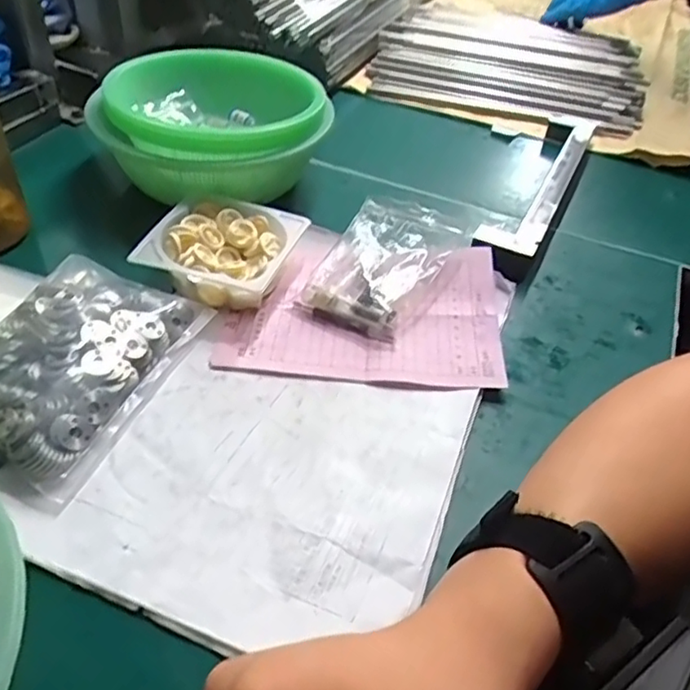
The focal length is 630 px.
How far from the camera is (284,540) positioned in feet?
0.98

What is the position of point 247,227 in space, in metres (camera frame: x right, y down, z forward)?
(-0.067, -0.081, 0.433)

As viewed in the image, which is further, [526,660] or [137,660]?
[137,660]

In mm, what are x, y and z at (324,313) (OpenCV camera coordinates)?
(-14, -21, 412)

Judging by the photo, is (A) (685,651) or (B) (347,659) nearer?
(B) (347,659)

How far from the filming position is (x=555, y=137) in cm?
65.4

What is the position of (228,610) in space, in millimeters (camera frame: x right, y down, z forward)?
(-50, 114, 270)

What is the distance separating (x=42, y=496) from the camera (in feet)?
0.98

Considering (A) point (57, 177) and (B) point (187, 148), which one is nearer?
(B) point (187, 148)

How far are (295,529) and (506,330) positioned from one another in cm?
20.1

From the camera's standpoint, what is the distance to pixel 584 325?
1.413 ft

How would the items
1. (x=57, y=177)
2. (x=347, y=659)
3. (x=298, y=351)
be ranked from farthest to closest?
1. (x=57, y=177)
2. (x=298, y=351)
3. (x=347, y=659)

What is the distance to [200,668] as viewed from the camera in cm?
25.6

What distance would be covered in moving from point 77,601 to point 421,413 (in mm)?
195

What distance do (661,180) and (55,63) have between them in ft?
1.92

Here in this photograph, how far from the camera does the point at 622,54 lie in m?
0.75

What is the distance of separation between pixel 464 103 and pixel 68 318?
0.51 m

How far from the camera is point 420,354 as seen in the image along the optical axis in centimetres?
39.3

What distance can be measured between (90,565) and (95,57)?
0.55m

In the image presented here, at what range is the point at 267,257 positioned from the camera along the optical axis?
422 mm

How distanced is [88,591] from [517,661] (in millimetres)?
182

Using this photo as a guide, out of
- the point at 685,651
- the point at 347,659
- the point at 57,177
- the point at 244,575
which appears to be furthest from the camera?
the point at 57,177

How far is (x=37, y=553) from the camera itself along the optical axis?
283 millimetres
